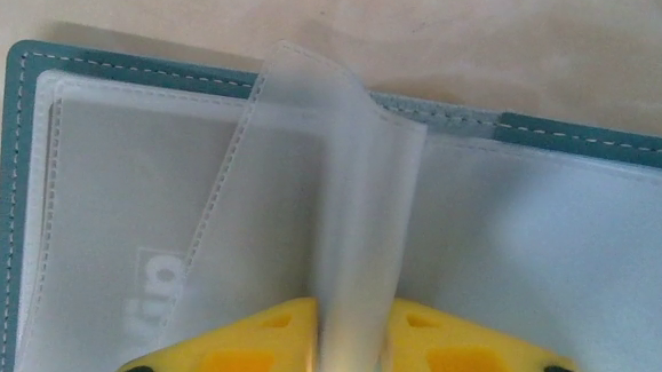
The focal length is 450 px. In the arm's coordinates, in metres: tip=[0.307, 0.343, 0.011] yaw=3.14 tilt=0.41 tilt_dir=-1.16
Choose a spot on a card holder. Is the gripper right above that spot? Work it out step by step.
Card holder: at (553, 237)
Going straight down, the gripper lands at: (350, 320)
Offset right in the image ≈ 0.039 m
Offset up in the image ≈ 0.019 m
Image right, in the arm's axes = (cos(yaw), sin(yaw)) = (cos(3.14), sin(3.14)) = (-1.000, 0.002)
Image up, in the arm's axes = (-sin(yaw), cos(yaw)) = (-0.002, -1.000)
Move = offset right × image right + offset up × image up = 0.039 × (-1.000, 0.002) + 0.019 × (-0.002, -1.000) = (-0.039, -0.019) m
New position = tip + move = (0.307, 0.343) + (-0.039, -0.019) = (0.268, 0.324) m
Length of the move = √((-0.039)² + (-0.019)²) = 0.043 m
Lined up (within 0.02 m)? 0.043 ≥ 0.02, so no
